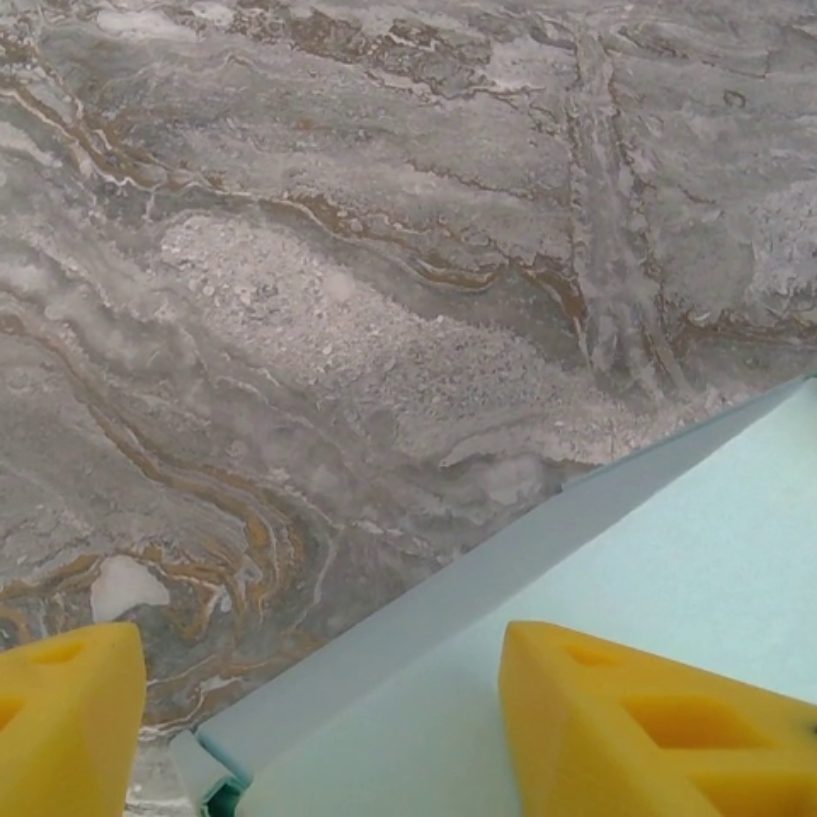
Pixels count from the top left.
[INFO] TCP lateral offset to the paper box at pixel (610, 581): Right by 1.9 inches.
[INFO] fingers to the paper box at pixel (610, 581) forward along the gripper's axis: 0.8 inches.
